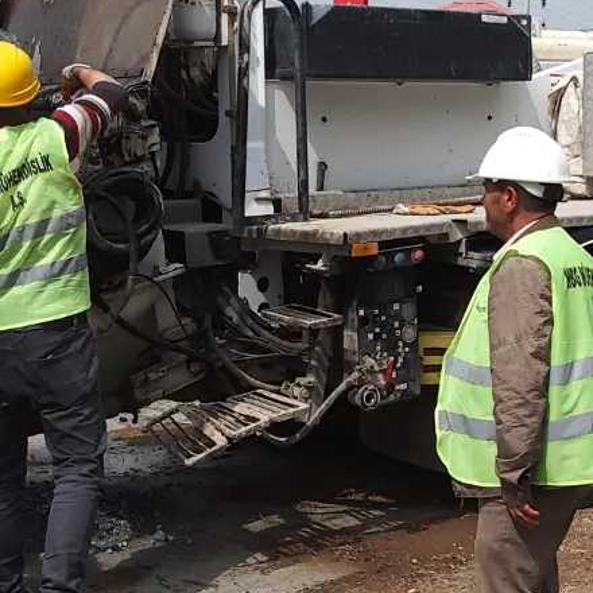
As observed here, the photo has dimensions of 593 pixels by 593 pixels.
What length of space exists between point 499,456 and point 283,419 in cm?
200

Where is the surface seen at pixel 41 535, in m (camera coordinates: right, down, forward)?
(-1.06, 1.00, 6.28)

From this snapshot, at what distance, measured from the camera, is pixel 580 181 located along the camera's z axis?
23.0 feet

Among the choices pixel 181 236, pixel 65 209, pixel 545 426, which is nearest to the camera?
pixel 545 426

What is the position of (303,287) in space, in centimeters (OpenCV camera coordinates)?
(3, -4, 601)

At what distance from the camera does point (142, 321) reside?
5757mm

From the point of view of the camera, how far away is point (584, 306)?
3770 mm

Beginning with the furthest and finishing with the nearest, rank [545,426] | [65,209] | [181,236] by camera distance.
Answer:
[181,236] > [65,209] > [545,426]

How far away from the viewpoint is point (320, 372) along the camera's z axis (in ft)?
18.9

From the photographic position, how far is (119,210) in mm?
5523

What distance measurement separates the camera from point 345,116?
6.16 metres

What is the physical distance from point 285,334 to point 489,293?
2249 mm

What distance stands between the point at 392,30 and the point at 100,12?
4.01 feet

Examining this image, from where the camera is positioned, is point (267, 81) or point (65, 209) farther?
point (267, 81)

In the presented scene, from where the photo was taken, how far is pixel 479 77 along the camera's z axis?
256 inches

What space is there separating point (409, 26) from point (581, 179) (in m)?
1.39

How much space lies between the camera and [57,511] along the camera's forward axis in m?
4.98

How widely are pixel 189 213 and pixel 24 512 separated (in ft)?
4.49

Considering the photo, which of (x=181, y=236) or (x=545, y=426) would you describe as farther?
(x=181, y=236)

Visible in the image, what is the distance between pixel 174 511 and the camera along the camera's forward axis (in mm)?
6722

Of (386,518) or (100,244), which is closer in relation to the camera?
(100,244)

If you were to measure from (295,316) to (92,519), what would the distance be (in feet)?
3.96

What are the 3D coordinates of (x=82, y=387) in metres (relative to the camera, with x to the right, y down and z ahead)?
(-0.71, 0.30, 4.97)
